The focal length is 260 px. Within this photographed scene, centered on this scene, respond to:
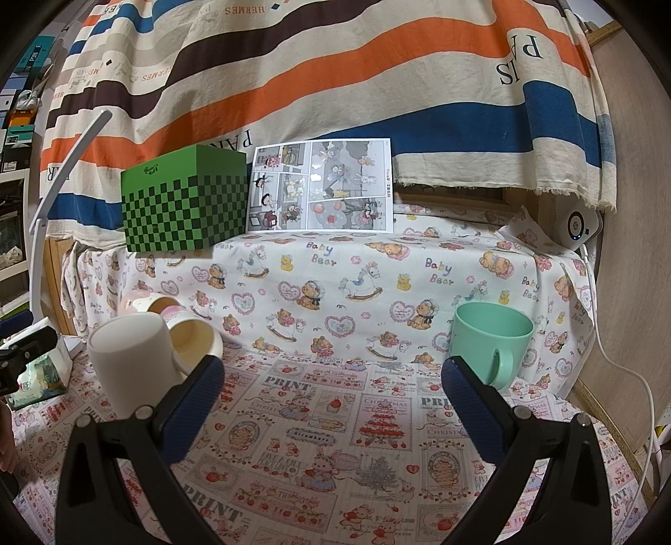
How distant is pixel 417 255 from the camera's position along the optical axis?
26.4 cm

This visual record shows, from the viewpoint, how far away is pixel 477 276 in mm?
257

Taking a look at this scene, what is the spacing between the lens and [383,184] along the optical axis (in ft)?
1.185

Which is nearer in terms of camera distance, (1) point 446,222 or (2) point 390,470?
(2) point 390,470

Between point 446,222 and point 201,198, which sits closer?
point 201,198

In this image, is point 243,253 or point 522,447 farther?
point 243,253

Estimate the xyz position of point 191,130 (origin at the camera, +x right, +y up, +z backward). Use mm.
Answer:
(-244, 262, -336)

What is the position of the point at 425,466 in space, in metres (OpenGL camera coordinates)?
(0.074, -0.147, -0.159)

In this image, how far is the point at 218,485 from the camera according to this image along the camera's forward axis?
0.136 m

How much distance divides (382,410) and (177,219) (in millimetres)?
326

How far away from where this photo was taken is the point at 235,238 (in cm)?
34.0

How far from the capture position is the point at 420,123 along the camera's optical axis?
0.288m

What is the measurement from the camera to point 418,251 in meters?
0.264

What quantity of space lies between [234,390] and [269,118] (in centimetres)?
41.8

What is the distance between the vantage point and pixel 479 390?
0.242 ft

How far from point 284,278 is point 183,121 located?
0.329 meters

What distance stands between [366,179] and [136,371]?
1.205 feet
